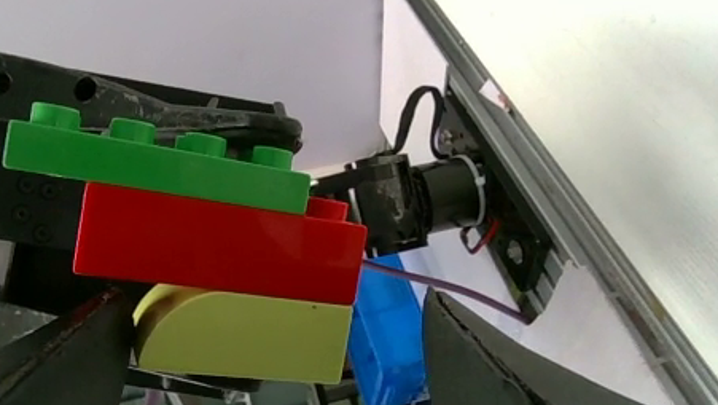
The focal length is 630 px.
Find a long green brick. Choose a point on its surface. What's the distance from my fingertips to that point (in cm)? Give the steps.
Where the fingertips would meet: at (278, 300), depth ≈ 14.9 cm
Long green brick: at (51, 145), depth ≈ 12.4 cm
Forward = object depth − fingertip depth = 12.4 − 14.9 = -2.5 cm
Right of the fingertips ≈ -4.4 cm
Down from the fingertips ≈ -3.4 cm
Straight-line distance = √(forward² + right² + down²) = √((-2.5)² + (-4.4)² + (-3.4)²) = 6.1 cm
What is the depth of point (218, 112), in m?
0.153
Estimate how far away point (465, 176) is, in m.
0.534
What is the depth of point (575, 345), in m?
0.466
